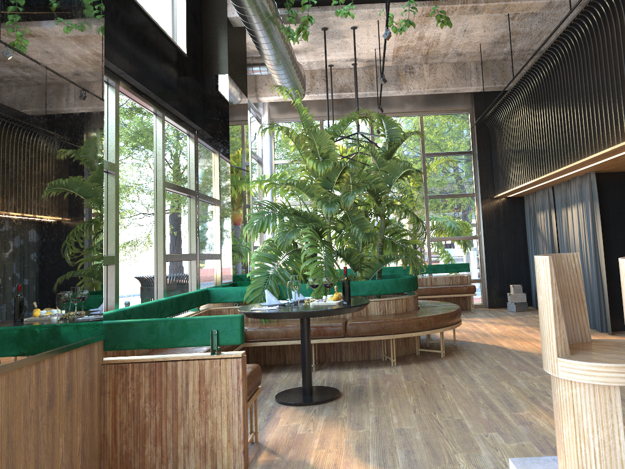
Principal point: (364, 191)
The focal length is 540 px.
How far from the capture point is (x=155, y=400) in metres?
2.99

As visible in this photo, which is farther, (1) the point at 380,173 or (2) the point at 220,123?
(1) the point at 380,173

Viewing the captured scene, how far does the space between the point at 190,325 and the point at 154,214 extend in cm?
223

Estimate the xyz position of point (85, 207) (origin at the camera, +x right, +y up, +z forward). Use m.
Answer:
(-1.51, -0.09, 2.93)

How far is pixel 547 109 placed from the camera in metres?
7.11

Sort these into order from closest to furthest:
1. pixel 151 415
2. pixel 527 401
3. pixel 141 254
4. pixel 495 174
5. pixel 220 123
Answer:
pixel 151 415, pixel 527 401, pixel 141 254, pixel 220 123, pixel 495 174

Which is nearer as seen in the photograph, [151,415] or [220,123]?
[151,415]

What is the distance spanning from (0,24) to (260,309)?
104 inches

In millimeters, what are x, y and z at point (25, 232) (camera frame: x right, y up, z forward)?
(-1502, -185, 2403)

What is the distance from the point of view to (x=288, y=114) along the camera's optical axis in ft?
34.3

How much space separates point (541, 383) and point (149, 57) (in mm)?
4330

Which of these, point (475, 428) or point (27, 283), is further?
point (475, 428)

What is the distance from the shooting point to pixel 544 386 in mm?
4426

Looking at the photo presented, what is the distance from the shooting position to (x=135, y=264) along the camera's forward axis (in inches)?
179

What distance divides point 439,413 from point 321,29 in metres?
5.84

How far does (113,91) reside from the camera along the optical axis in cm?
420

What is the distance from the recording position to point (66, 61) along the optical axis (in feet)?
9.23

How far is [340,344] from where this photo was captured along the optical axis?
583 centimetres

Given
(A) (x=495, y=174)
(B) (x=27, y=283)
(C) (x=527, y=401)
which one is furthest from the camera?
(A) (x=495, y=174)

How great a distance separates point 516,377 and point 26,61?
170 inches

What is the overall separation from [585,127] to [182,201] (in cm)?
445

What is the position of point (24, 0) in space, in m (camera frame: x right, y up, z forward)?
(-1.55, 0.87, 2.47)

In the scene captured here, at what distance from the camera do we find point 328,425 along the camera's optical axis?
3689 millimetres
